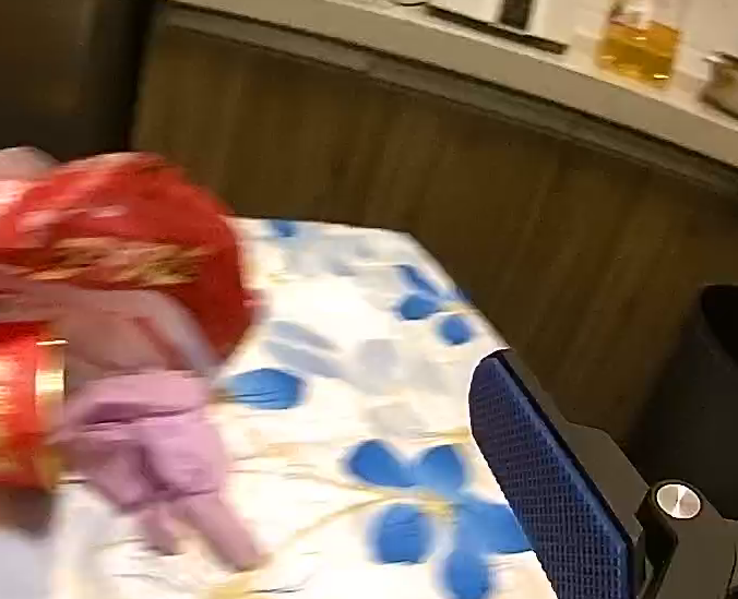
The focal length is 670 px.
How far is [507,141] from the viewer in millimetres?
870

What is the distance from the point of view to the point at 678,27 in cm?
109.0

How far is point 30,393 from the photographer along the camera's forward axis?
18.6 centimetres

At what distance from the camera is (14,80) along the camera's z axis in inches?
30.08

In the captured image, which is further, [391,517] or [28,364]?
[391,517]

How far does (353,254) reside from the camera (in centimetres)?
53.3

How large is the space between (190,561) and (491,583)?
4.87 inches

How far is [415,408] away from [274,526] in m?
0.136

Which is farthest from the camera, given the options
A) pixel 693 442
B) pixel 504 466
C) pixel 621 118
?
pixel 621 118

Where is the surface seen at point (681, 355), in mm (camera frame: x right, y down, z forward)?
(199, 42, 388)

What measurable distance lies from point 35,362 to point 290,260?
31.0cm

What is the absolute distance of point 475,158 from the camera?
0.885 meters

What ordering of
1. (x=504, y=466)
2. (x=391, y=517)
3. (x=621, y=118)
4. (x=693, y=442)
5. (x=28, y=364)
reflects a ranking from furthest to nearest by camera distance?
(x=621, y=118) → (x=693, y=442) → (x=391, y=517) → (x=28, y=364) → (x=504, y=466)

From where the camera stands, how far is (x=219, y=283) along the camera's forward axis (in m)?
0.274

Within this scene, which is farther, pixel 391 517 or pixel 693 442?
pixel 693 442

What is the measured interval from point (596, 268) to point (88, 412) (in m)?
0.836

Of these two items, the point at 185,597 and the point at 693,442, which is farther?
the point at 693,442

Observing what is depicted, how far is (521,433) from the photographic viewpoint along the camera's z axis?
0.104 m

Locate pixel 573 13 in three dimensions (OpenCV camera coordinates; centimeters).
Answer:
(38.6, -47.8, 106.8)

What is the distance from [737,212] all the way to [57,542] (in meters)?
0.958

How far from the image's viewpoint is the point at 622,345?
3.238 ft

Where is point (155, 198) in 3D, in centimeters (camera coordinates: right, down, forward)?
(-7.2, -3.4, 21.6)

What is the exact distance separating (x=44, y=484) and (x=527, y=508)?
0.159m
